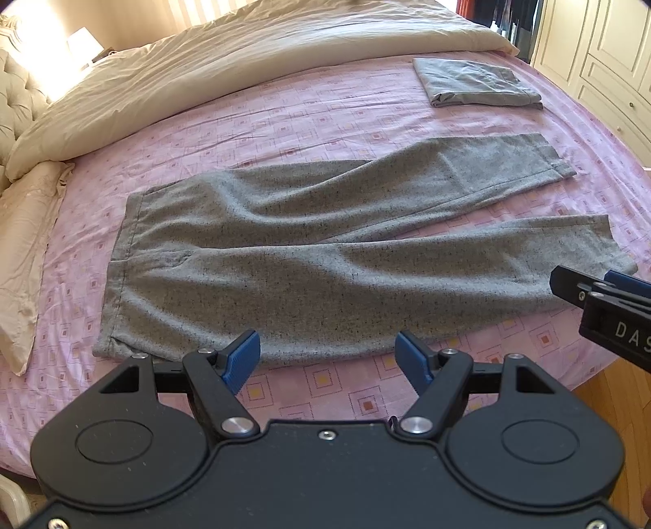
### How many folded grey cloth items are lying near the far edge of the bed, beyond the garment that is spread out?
There is one folded grey cloth item near the far edge of the bed.

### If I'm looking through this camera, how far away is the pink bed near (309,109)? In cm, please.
56 centimetres

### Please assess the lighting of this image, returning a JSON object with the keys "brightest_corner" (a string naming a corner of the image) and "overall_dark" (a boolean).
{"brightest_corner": "top left", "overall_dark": false}

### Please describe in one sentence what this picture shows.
A pair of grey trousers is laid out on a bed with a pink patterned sheet, with a folded grey cloth item beyond it and a black gripper with blue-tipped parts in the foreground.

